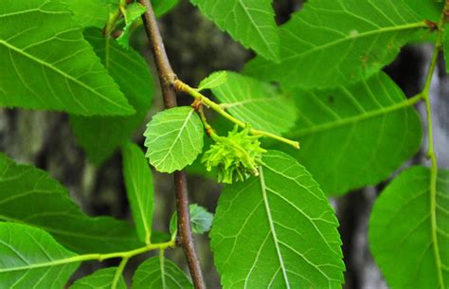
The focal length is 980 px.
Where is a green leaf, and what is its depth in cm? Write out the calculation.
Position in the image: (355, 134)
Edge pixels: (291, 154), (417, 114)
Size in pixels = √((417 - 291)² + (154 - 114)²) = 132 px
Actual size ≈ 2.7 cm
Depth = focal length × actual size / size in pixels = 980 × 2.7 / 132 = 20.0 cm
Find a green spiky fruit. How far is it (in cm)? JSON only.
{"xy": [234, 155], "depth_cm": 15.8}
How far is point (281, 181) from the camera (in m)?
0.162
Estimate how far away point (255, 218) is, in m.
0.161
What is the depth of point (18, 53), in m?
0.163
